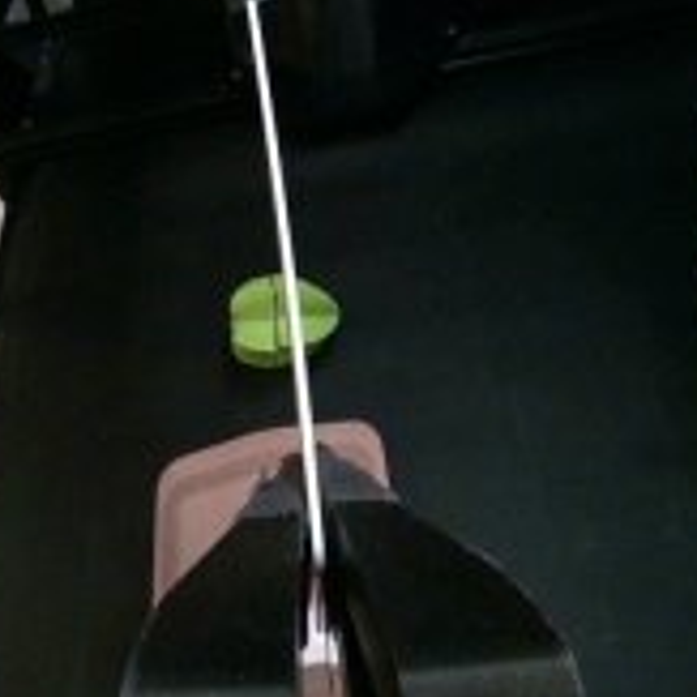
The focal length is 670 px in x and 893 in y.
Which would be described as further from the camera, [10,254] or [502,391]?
[10,254]

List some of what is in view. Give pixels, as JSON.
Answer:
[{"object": "cleaver", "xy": [288, 250]}]

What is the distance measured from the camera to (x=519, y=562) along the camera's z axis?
38.9cm

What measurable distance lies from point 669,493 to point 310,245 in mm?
281

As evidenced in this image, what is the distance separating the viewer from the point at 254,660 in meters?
0.075

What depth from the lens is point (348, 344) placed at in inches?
18.90

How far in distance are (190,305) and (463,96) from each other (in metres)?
0.283

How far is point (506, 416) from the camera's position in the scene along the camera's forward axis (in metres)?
0.440

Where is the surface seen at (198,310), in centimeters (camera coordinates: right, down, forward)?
(-11.6, -2.2, 51.2)

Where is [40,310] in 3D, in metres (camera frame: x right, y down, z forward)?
(-0.251, -0.024, 0.528)

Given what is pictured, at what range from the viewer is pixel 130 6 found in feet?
2.331

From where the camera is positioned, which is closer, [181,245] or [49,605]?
[49,605]

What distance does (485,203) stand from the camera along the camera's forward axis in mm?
544

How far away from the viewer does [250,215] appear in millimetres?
561

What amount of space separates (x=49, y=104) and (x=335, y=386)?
0.415 metres

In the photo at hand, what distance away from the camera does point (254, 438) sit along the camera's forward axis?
44.3 cm

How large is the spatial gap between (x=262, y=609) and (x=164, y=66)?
2.187 feet

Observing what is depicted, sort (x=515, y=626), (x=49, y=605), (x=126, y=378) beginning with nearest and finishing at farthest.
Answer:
(x=515, y=626), (x=49, y=605), (x=126, y=378)
